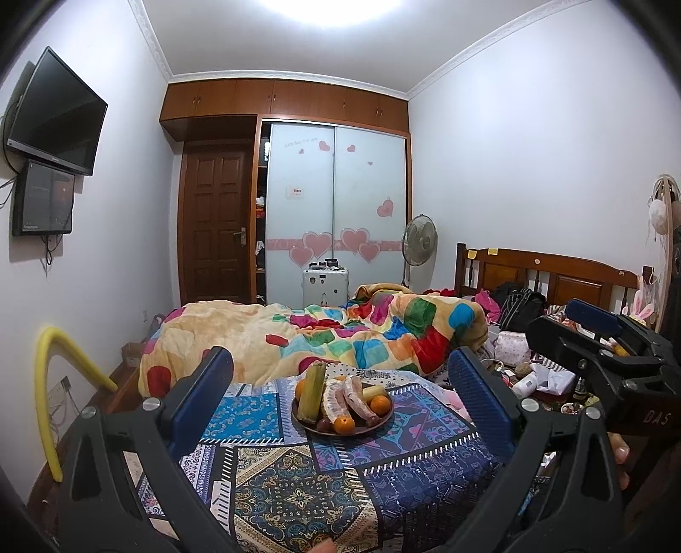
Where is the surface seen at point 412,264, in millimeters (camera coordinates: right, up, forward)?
(585, 82, 2120)

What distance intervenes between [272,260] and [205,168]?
4.687ft

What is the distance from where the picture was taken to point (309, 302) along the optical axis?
2.069 m

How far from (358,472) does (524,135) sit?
181.7cm

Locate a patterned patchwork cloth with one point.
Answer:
(276,494)

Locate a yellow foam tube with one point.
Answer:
[41, 404]

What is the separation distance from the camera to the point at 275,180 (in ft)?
7.296

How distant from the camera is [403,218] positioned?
2.584 metres

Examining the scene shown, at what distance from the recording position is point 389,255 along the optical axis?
8.466 ft

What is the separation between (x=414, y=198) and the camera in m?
2.510

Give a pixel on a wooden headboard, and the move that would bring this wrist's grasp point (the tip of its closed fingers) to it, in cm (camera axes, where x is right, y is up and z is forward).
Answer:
(544, 277), offset (116.6, 1.8, 104.2)

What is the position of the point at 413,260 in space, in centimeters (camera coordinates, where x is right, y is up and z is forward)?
(58.5, 11.6, 209.2)

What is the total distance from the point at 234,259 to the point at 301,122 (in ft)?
5.300

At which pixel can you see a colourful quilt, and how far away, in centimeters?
(340, 332), 102.9 centimeters

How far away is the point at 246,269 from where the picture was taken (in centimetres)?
276.9

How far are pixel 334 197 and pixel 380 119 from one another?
3.299 ft

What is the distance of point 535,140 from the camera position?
1.090 m

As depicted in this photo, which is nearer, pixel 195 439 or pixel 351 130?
pixel 195 439

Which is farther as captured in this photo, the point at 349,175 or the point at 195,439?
the point at 349,175

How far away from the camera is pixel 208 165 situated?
2521 mm

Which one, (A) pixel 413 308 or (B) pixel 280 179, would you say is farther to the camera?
(B) pixel 280 179
